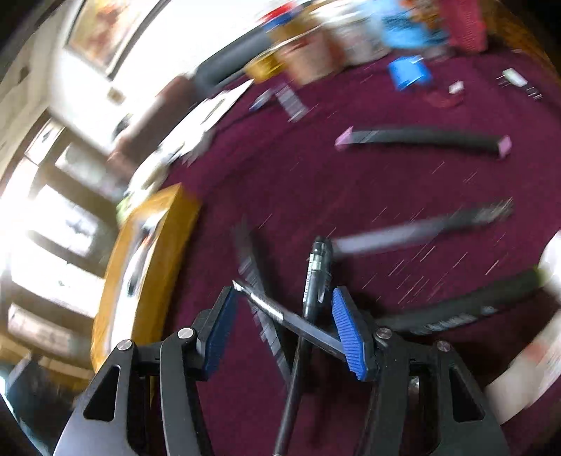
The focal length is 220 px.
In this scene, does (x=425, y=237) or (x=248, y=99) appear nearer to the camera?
(x=425, y=237)

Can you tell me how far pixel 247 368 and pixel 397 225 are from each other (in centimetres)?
14.8

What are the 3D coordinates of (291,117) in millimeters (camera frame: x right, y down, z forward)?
(12, -153, 245)

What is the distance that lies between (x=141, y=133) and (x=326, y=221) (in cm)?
149.7

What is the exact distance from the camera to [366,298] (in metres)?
0.12

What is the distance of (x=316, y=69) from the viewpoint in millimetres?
232

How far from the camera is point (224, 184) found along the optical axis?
25.9 centimetres

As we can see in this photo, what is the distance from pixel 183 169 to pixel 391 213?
38.1 centimetres

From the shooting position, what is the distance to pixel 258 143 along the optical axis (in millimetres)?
258

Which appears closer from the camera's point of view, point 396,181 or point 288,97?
point 396,181

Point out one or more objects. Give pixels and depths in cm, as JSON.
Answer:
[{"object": "pink-capped marker", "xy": [421, 138], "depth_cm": 12.4}, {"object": "black marker", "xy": [316, 279], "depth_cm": 12.3}]

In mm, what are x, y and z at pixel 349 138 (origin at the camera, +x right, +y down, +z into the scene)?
(56, -82, 160)

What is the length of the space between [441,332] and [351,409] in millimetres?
68

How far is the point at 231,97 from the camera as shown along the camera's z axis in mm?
424

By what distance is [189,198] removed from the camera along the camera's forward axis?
0.26m

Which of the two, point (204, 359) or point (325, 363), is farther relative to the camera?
point (325, 363)

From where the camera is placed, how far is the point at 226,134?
0.33 m

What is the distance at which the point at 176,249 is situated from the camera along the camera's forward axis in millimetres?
237
